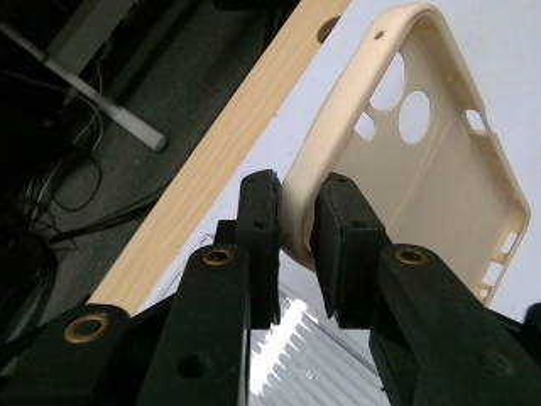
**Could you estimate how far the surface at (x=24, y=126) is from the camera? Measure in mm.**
1402

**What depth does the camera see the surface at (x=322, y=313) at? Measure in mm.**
330

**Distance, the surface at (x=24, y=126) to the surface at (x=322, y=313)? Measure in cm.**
151.7

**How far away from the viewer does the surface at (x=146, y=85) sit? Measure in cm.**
162.8

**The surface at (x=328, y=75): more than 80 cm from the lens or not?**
no

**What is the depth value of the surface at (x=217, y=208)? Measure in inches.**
16.7

